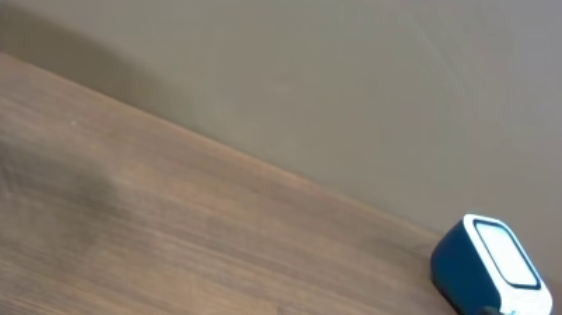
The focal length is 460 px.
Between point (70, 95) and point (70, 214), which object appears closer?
point (70, 214)

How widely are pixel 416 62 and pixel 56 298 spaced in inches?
19.18

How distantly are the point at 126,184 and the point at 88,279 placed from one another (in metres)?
0.14

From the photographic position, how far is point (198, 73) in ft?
1.95

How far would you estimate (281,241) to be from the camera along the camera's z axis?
47.9 cm

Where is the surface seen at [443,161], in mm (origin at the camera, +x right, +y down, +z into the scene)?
(218, 7, 646)

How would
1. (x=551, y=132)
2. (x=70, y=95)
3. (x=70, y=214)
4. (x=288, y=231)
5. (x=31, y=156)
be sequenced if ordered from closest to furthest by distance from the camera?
(x=70, y=214) < (x=31, y=156) < (x=288, y=231) < (x=70, y=95) < (x=551, y=132)

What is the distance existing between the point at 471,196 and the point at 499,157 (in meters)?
0.07

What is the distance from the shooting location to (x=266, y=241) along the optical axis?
468mm

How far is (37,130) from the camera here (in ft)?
1.48

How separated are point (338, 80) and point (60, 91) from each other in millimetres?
354

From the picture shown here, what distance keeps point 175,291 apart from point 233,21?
353mm

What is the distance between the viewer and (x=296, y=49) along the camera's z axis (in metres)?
0.58

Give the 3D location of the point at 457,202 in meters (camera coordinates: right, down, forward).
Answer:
(0.247, 0.065, 0.672)

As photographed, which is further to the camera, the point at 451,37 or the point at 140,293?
the point at 451,37

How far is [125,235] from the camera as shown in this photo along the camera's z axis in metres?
0.38

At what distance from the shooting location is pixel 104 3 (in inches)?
21.94

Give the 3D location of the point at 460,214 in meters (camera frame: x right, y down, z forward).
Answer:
(0.255, 0.083, 0.680)

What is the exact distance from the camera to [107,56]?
1.919 feet

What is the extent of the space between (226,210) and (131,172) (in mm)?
108

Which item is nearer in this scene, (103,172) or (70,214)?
(70,214)

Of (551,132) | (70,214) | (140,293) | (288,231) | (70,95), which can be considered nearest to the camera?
(140,293)

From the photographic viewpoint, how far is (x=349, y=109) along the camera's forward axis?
616 mm
